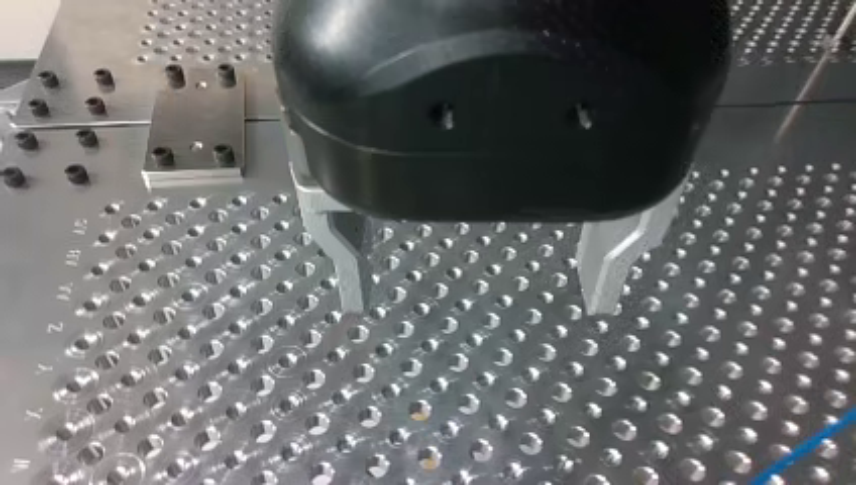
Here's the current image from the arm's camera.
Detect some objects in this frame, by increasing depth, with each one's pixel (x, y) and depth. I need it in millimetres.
1. metal plate: [168, 336], 257 mm
2. black screw: [15, 176], 306 mm
3. black screw: [77, 174], 310 mm
4. black screw: [162, 156], 315 mm
5. black screw: [223, 154], 324 mm
6. black screw: [27, 140], 324 mm
7. black screw: [87, 138], 330 mm
8. black screw: [39, 108], 343 mm
9. black screw: [95, 106], 349 mm
10. metal plate: [198, 118], 350 mm
11. black screw: [174, 73], 368 mm
12. black screw: [103, 77], 369 mm
13. black screw: [225, 73], 374 mm
14. metal plate: [120, 51], 397 mm

